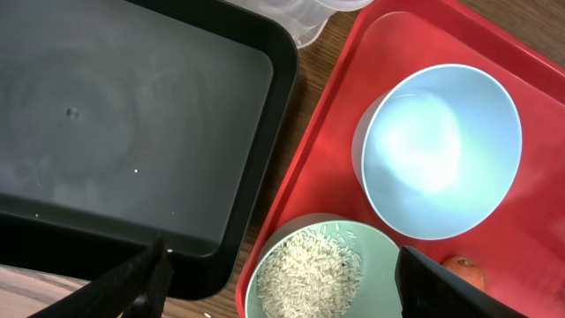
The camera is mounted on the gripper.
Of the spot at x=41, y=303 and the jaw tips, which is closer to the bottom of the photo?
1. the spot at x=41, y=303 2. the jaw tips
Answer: 1
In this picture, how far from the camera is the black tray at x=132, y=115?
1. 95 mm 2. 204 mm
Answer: 2
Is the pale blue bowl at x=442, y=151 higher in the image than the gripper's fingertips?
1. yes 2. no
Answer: 1
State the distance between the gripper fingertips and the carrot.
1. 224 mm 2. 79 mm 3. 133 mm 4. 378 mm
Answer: 1
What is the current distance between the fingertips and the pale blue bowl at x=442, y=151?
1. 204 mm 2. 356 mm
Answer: 1
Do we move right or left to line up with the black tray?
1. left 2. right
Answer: 1
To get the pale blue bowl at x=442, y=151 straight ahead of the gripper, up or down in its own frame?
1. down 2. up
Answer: 1
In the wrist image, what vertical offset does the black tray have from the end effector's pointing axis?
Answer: Up 11 mm.
